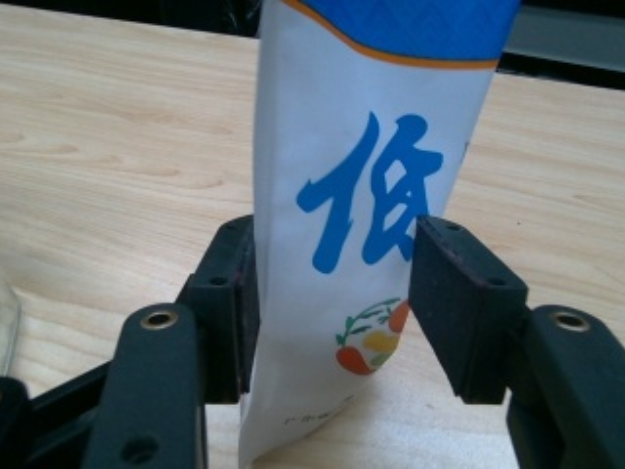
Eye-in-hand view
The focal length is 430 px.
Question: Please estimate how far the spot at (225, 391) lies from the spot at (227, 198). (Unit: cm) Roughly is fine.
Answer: 20 cm

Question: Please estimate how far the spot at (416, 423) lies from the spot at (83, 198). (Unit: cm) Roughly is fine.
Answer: 23 cm

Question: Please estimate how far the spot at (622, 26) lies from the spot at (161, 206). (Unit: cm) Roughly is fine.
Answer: 152 cm

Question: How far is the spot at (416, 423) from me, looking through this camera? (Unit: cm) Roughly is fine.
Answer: The depth is 17 cm.

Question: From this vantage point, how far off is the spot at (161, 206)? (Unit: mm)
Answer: Roughly 260 mm from the viewpoint.

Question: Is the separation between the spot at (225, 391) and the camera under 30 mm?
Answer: no

